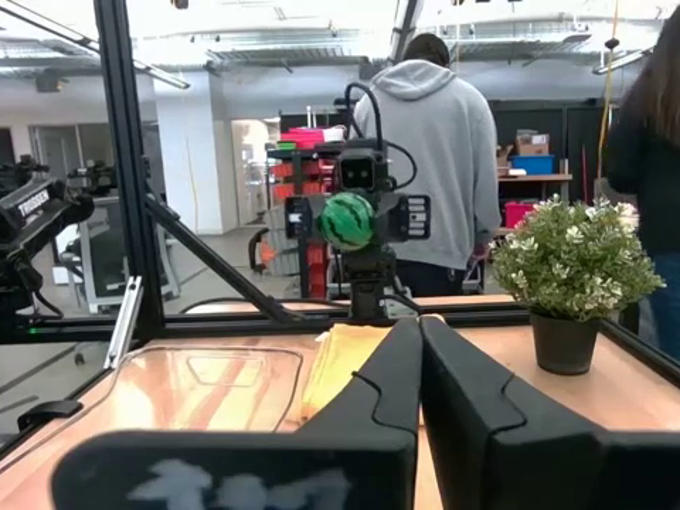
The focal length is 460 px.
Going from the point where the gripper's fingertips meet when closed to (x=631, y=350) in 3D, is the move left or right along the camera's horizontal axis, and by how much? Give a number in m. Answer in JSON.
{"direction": "right", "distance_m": 0.378}

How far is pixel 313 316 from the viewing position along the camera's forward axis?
0.77 meters

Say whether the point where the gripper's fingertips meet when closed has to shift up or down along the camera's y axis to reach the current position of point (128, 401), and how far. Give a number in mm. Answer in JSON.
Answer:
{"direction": "down", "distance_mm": 156}

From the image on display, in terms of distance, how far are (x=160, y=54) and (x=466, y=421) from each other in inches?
211.48

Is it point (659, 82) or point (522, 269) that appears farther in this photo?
point (659, 82)

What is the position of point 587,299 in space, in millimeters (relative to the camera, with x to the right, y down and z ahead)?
(266, 48, 474)

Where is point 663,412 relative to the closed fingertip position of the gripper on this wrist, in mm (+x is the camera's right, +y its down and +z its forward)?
(318, 145, 342)

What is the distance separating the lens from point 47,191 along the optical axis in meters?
0.83

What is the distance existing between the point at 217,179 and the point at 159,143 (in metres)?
0.71

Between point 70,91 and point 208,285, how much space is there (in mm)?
2640

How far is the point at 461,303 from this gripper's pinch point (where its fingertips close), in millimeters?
721

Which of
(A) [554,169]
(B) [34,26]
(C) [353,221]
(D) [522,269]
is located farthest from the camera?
(B) [34,26]

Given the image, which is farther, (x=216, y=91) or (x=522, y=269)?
(x=216, y=91)

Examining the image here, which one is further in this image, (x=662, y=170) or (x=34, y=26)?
(x=34, y=26)

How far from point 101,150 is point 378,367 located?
527.5cm

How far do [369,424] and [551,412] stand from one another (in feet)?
0.08

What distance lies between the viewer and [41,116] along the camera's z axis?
461.4 centimetres

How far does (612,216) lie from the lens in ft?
1.68

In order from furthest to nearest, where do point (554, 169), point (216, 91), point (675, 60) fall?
point (216, 91), point (554, 169), point (675, 60)

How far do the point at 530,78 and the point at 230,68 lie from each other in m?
3.12

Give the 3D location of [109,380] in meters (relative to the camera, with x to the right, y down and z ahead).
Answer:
(-0.300, 0.164, 0.618)

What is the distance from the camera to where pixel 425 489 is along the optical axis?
375 millimetres

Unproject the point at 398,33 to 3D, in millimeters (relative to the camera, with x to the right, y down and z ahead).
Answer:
(539, -2013, 4138)

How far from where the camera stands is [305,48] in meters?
4.60

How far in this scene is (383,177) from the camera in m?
0.59

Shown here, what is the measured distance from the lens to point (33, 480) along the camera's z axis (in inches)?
16.79

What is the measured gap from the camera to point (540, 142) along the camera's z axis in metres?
3.45
